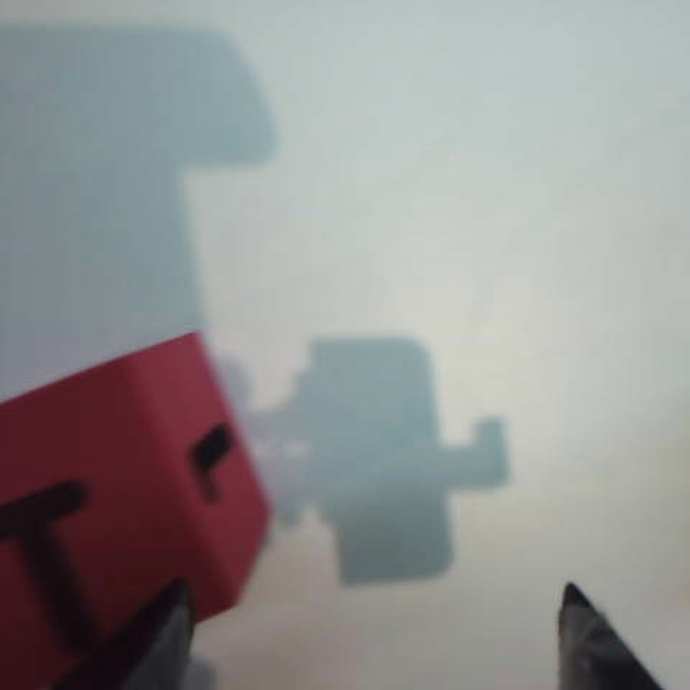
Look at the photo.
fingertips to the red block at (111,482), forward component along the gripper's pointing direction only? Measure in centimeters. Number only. 2.3
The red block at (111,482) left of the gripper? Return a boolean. true
